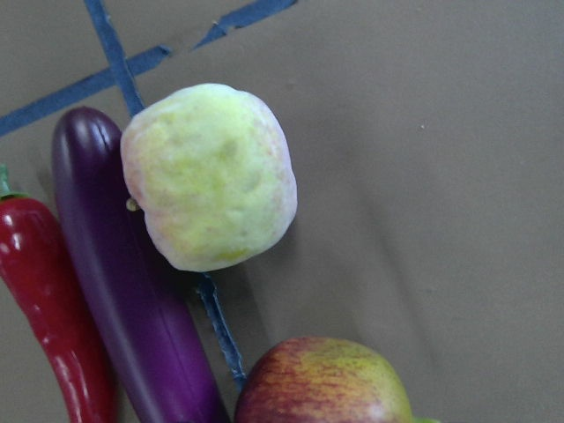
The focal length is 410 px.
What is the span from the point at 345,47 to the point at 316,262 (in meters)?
0.111

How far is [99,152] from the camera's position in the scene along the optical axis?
6.84 inches

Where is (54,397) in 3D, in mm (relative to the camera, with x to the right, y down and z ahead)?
(-130, 106, 231)

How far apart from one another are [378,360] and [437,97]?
130mm

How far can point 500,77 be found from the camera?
201mm

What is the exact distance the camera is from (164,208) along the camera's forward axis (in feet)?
0.494

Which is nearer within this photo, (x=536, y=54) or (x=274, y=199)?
(x=274, y=199)

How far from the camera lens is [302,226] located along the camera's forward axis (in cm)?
21.4

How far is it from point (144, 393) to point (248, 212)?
10.2 cm

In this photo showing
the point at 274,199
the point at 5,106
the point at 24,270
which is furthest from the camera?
the point at 5,106

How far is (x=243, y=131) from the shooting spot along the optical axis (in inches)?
5.88

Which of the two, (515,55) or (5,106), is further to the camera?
(5,106)

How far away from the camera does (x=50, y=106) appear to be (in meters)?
0.223

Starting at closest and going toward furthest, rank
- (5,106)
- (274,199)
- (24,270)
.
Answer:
1. (274,199)
2. (24,270)
3. (5,106)

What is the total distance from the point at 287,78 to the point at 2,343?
0.219 m

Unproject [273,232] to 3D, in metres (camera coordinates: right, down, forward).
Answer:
(-0.004, 0.009, 0.163)

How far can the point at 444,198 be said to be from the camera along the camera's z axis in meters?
0.206

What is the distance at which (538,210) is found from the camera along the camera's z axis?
202mm

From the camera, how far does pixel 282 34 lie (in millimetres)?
210

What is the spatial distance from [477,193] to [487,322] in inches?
2.61

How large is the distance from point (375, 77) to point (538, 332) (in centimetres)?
15.3

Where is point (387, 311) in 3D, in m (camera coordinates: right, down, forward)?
(0.054, 0.053, 0.212)

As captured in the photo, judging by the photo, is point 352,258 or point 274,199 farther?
point 352,258
